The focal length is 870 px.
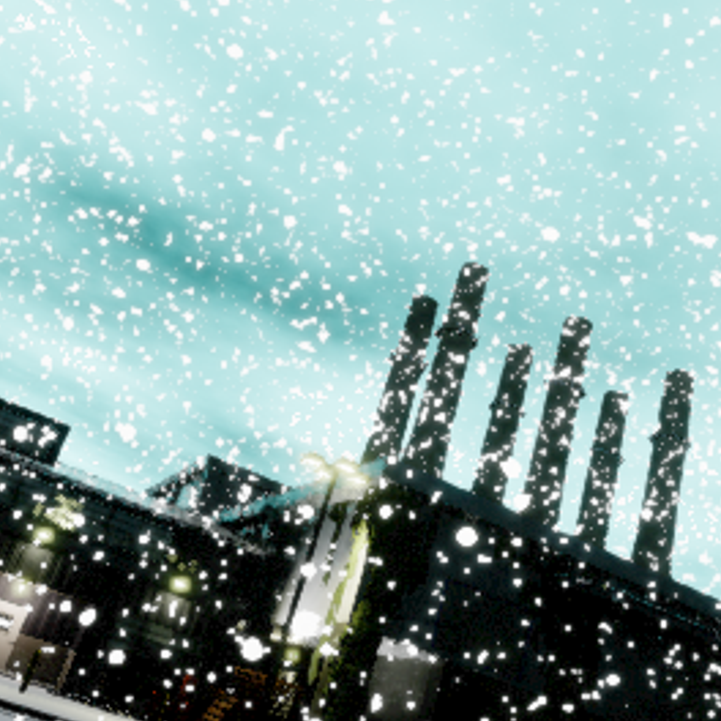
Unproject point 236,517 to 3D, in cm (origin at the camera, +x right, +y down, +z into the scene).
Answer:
(-661, 832, 4567)

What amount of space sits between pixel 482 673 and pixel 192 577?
42.1 feet

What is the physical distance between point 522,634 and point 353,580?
7207mm

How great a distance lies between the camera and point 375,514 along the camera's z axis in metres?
30.6

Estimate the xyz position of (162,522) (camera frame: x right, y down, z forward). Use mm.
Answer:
(-8486, 6973, 36871)

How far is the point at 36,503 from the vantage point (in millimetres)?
35098

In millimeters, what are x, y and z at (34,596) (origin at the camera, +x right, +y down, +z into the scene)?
(-13630, 9885, 35882)

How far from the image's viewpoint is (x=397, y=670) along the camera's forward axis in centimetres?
3428

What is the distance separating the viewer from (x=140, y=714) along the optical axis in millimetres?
34669

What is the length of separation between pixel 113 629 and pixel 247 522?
38.2ft

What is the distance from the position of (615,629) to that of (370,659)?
34.1ft

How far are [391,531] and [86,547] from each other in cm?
1328

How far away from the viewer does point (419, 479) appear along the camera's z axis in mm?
31019

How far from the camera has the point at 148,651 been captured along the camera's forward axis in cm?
3551

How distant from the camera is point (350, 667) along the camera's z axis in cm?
2882

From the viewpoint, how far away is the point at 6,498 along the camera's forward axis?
34652 mm

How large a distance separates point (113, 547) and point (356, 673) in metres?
12.5

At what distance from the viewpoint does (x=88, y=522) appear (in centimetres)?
3577
